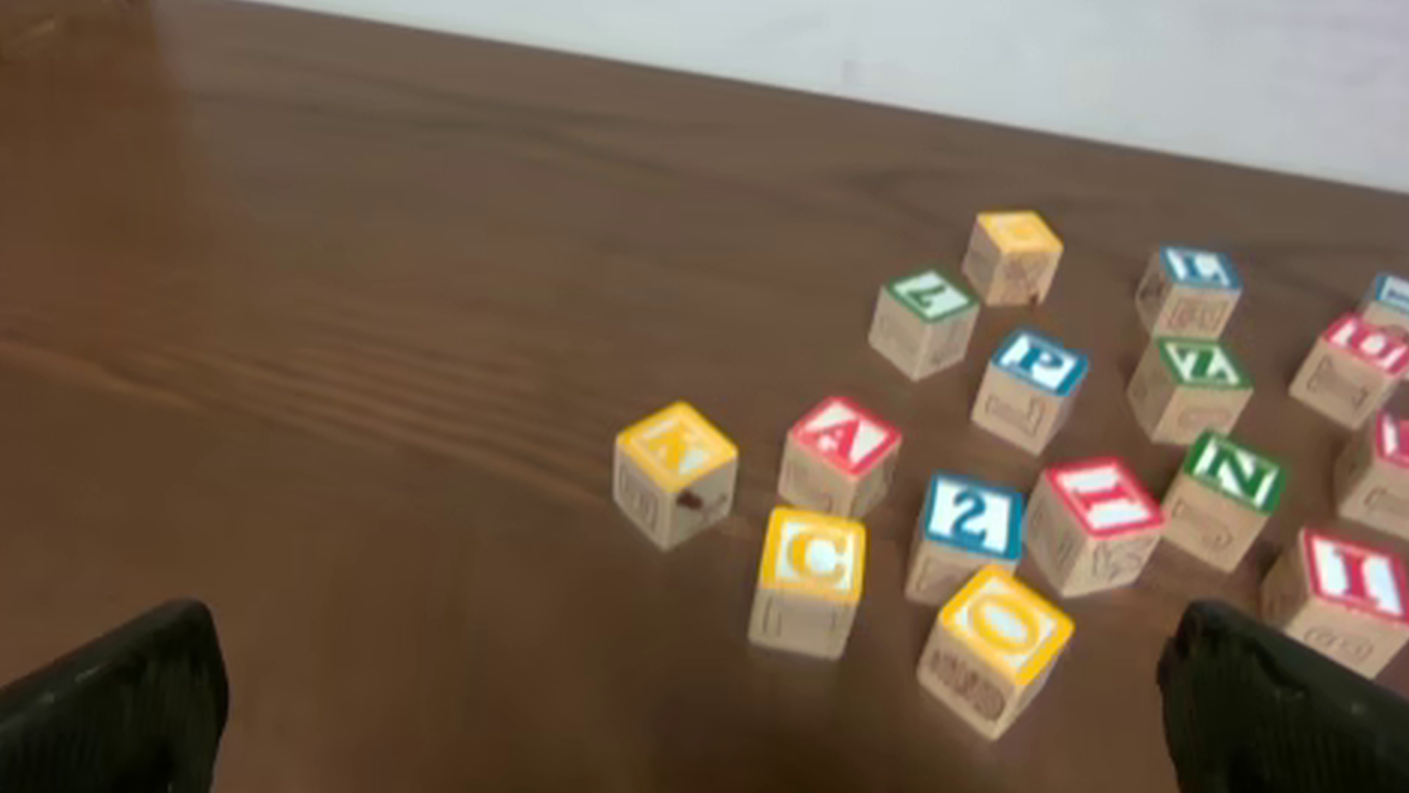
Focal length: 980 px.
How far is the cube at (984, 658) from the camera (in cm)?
28.4
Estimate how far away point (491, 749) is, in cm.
26.8
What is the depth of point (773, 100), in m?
0.593
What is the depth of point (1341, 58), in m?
0.525
